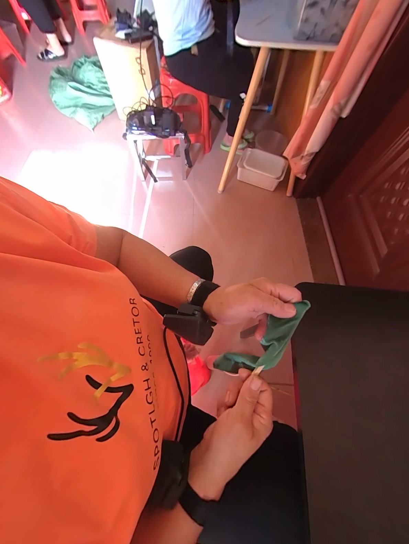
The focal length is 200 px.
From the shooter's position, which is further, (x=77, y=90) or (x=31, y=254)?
(x=77, y=90)

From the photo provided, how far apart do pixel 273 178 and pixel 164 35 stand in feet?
2.910

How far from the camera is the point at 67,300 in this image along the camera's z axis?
0.184 metres

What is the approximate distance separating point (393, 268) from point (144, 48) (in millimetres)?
1691

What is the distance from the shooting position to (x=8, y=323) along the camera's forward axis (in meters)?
0.143

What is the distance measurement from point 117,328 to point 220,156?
163.9 centimetres

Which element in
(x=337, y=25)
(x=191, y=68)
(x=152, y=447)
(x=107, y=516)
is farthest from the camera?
(x=191, y=68)

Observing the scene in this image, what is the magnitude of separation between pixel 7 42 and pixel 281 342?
2876mm

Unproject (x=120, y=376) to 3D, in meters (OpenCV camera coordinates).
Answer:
(-0.082, 0.101, 0.196)

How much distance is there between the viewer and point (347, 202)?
1.172m

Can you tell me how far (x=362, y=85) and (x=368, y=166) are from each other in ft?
1.377

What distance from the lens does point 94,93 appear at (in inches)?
58.82

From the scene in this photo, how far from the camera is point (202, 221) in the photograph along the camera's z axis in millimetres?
1306

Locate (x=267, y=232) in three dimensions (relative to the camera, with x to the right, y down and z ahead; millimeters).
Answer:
(382, -242, 1231)

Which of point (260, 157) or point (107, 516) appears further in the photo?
point (260, 157)

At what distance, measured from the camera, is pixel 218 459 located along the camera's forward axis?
23.3 centimetres

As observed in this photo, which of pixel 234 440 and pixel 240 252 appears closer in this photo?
pixel 234 440

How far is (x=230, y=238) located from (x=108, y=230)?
3.245ft

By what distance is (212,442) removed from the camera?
242 millimetres

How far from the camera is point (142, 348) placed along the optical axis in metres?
0.231

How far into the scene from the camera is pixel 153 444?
0.644 ft

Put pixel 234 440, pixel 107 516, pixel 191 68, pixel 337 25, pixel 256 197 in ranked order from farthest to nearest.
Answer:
pixel 256 197 → pixel 191 68 → pixel 337 25 → pixel 234 440 → pixel 107 516

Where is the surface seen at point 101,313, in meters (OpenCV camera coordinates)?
(-0.104, 0.042, 0.204)
